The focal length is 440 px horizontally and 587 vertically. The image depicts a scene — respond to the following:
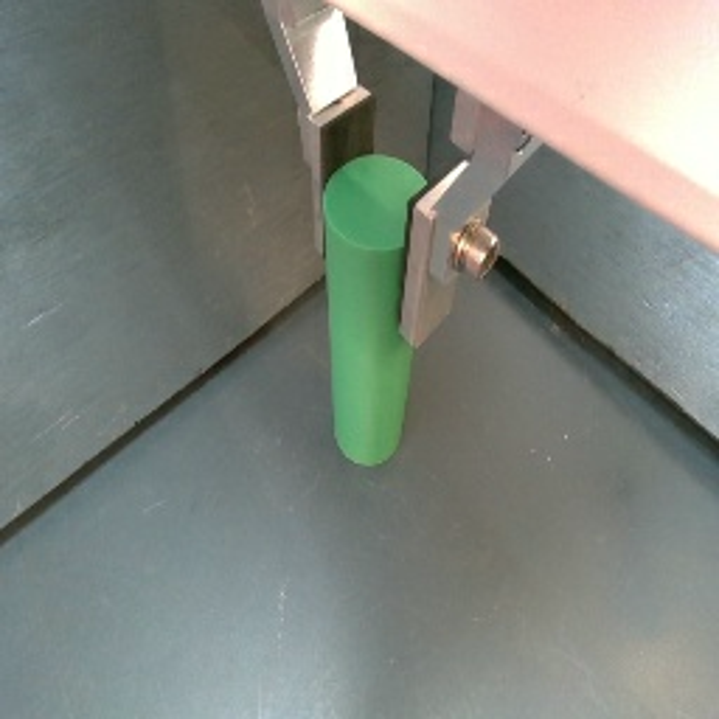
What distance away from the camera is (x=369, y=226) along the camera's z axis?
126 millimetres

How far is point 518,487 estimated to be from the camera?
19.5cm

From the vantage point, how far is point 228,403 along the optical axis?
0.217 meters

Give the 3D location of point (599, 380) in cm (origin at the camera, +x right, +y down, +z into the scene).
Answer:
(12.5, 0.7, 22.0)

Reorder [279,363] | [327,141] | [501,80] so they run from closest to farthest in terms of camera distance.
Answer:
[501,80] < [327,141] < [279,363]

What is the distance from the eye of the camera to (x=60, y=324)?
18.6 centimetres

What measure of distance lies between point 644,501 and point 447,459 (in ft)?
0.282

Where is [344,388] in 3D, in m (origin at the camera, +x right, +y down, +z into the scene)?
(-0.003, 0.008, 0.169)

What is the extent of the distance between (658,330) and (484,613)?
12.9cm

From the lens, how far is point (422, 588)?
0.578 ft

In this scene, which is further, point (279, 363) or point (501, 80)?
point (279, 363)

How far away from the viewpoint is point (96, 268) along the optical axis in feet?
0.629

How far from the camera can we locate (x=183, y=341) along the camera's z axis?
0.211 m

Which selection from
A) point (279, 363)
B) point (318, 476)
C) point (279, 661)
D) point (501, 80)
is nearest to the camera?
point (501, 80)

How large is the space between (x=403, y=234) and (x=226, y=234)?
0.401 ft

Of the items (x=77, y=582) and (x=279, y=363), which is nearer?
(x=77, y=582)

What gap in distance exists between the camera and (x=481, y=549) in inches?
7.20

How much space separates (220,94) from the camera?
0.212 metres

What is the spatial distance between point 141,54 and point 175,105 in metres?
0.020

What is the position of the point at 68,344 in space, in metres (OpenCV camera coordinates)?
(-0.122, -0.006, 0.188)

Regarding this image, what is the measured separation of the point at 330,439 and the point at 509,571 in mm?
88

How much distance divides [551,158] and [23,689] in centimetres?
29.5

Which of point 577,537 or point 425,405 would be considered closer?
point 577,537
